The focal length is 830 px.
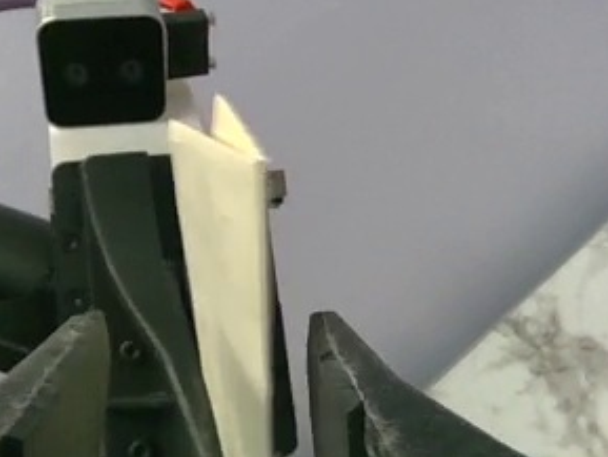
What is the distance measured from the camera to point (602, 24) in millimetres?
835

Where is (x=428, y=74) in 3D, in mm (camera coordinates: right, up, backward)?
(118, 148, -806)

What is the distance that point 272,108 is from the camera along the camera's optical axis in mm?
777

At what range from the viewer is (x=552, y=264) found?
0.906 metres

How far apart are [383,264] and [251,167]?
744mm

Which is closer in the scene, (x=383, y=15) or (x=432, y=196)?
(x=383, y=15)

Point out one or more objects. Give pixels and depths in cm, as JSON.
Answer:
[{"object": "sheet", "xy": [238, 319], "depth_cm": 14.9}]

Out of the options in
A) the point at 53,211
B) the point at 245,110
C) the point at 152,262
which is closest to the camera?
the point at 152,262

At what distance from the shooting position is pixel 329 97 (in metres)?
0.788

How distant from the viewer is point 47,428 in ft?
0.316

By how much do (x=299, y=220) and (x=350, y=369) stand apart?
709 millimetres

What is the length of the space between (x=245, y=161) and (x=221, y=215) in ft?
0.080

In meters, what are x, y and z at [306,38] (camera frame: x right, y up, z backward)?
(0.001, 0.175, -0.764)

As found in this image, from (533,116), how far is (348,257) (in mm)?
234

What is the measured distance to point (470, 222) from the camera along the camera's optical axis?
0.868 metres

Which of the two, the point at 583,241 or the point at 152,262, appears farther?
the point at 583,241

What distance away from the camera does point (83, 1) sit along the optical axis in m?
0.267

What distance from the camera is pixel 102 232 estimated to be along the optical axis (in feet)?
0.797
